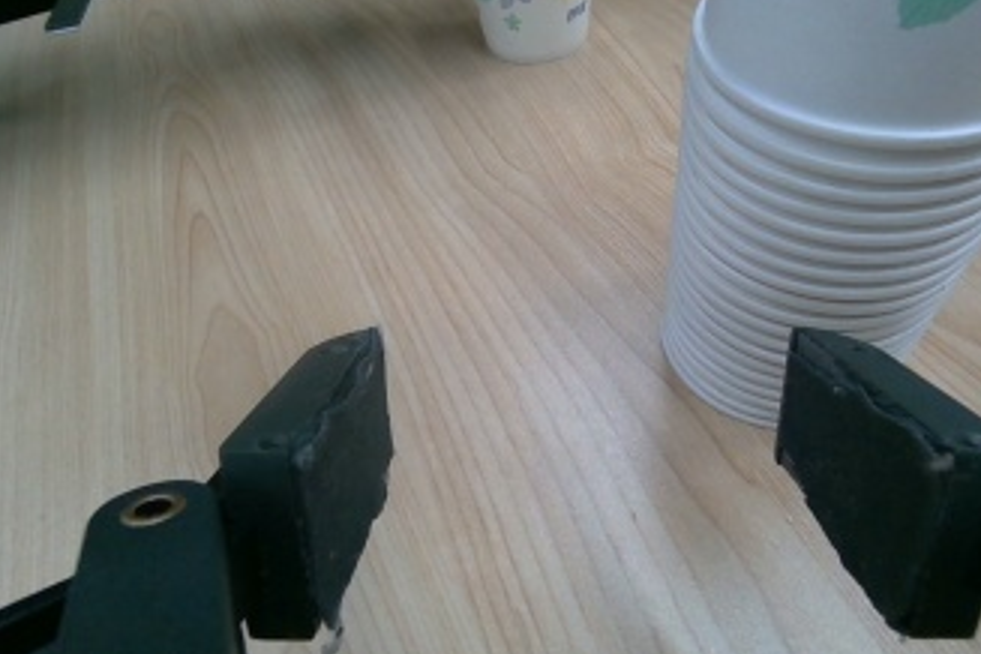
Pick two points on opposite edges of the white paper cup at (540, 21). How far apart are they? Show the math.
Real span ≈ 5.2 cm
Edge pixels: (481, 21), (589, 21)
Span in the image = 589 - 481 = 108 px
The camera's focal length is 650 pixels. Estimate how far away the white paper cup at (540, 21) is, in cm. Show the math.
Distance = focal length × real span / span in the image = 650 × 5.2 / 108 = 31.3 cm
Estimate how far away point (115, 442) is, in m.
0.210
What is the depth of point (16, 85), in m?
0.358
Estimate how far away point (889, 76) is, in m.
0.104
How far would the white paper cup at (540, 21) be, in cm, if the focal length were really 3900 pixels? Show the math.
Distance = focal length × real span / span in the image = 3900 × 5.2 / 108 = 187.8 cm
